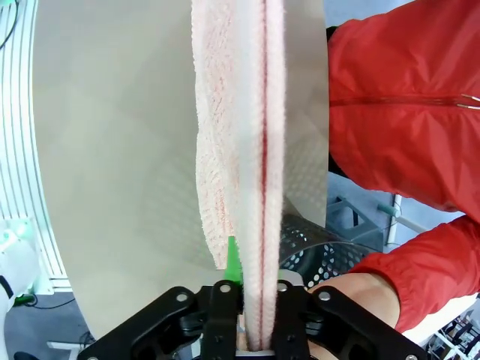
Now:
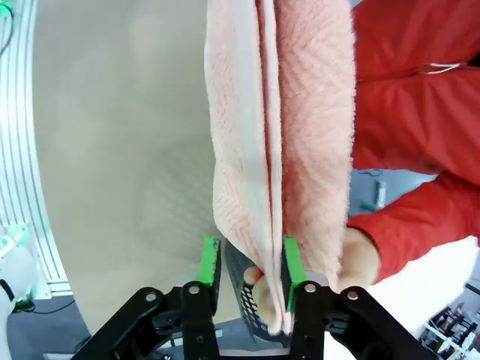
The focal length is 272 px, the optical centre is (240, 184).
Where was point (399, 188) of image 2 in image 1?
hidden
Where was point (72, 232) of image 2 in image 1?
[72, 231]
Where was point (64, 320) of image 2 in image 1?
[70, 311]
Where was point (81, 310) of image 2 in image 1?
[81, 309]
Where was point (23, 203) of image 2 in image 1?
[26, 197]
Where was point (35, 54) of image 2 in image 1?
[36, 43]
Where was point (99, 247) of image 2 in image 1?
[100, 247]
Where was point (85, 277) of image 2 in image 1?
[85, 276]
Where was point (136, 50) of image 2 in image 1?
[142, 39]
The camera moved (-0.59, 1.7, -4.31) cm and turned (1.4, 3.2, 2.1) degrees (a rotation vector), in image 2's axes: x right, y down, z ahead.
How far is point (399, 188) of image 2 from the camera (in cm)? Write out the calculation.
In image 1: hidden, so can't triangulate
Depth ≈ 203.1 cm
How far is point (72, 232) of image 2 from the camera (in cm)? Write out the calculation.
In image 1: (72, 231)
Lens distortion: too large to triangulate
Depth ≈ 50.1 cm
